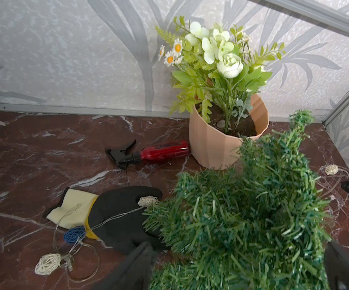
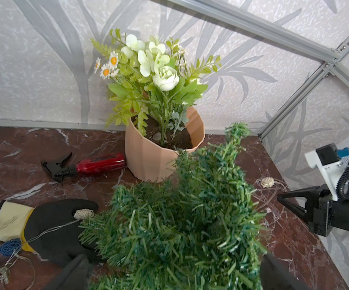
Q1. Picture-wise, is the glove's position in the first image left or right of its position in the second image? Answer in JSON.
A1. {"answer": "right"}

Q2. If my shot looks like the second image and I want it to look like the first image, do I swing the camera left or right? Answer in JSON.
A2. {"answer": "left"}

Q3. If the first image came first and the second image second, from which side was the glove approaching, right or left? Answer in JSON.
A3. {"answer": "right"}

